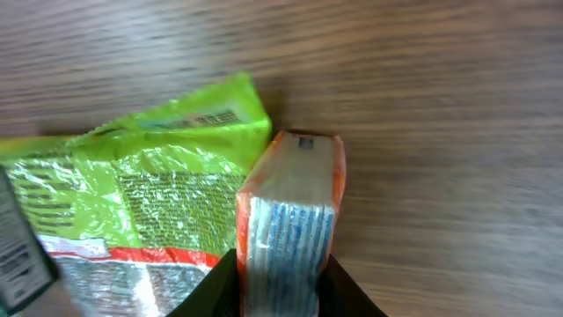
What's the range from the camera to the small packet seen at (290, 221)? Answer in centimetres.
7.3
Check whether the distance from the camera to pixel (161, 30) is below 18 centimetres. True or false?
true
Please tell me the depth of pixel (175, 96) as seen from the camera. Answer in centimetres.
12.3
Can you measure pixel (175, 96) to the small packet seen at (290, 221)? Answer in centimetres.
8.1
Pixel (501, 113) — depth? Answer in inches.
3.8
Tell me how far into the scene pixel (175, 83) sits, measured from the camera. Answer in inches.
4.8
